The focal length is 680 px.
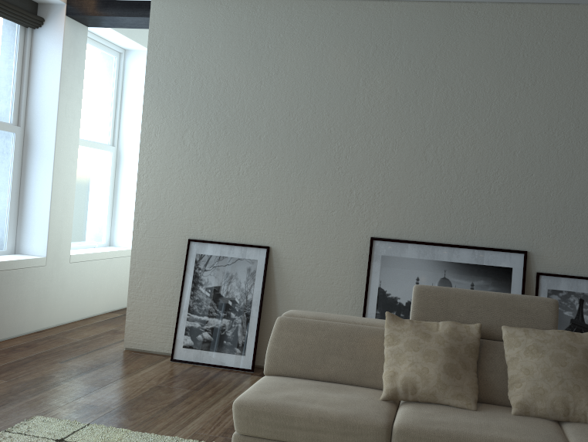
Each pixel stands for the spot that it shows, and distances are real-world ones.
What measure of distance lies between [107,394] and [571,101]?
12.7 ft

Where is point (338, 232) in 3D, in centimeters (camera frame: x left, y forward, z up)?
(-35, 543, -9)

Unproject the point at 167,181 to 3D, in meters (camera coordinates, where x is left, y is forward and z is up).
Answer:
(1.06, 5.77, 0.33)

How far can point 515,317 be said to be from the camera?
3.69 meters

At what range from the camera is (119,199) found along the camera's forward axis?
812 centimetres

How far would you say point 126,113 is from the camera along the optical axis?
8092mm

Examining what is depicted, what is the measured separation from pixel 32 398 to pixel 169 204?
1.99m

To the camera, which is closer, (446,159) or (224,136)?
(446,159)

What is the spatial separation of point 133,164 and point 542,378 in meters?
5.83

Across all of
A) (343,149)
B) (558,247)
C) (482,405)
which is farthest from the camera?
(343,149)

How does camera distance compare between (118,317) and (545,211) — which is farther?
(118,317)

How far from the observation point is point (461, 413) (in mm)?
3330

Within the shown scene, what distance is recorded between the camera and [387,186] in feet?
17.5

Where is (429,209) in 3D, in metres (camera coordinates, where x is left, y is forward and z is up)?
(-1.05, 5.26, 0.09)

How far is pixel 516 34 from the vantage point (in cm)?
511

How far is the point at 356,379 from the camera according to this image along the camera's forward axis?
370 centimetres

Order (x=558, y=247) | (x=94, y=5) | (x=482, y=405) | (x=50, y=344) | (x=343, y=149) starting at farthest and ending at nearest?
(x=94, y=5) → (x=50, y=344) → (x=343, y=149) → (x=558, y=247) → (x=482, y=405)

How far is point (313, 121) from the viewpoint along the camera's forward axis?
216 inches

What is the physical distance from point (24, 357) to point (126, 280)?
2.64m

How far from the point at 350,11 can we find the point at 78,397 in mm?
3473

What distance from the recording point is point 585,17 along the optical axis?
16.4 ft

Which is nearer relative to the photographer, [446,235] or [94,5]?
[446,235]

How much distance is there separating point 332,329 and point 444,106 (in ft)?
7.36
